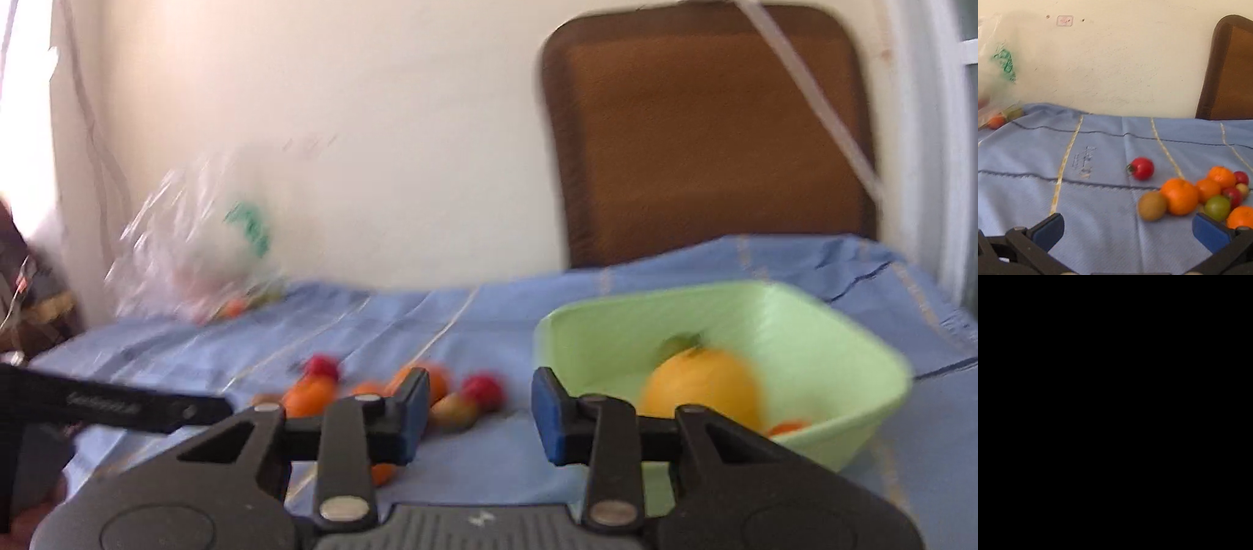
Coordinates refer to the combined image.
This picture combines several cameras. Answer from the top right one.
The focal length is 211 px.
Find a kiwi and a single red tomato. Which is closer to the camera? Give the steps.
Kiwi: at (1152, 206), depth ~ 19.1 cm
Single red tomato: at (1141, 168), depth ~ 24.9 cm
Compare the depths: 19.1 < 24.9
Closer: kiwi
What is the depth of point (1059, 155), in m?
0.287
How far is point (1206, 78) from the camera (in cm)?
42.6
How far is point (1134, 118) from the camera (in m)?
0.461
